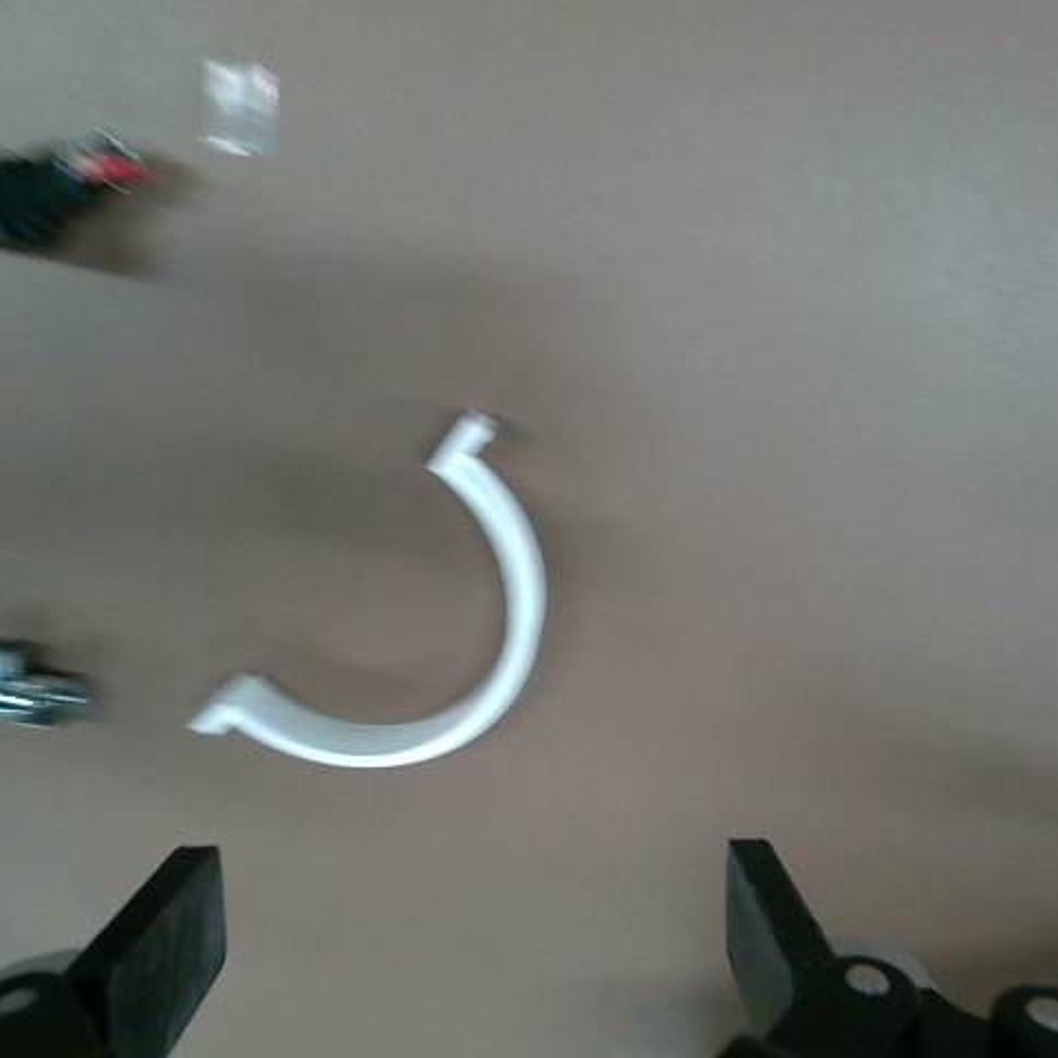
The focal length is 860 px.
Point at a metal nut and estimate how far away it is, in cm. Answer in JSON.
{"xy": [9, 693], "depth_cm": 40.1}
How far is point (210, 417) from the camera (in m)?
0.364
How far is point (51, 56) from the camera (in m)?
0.322
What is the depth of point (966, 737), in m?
0.383
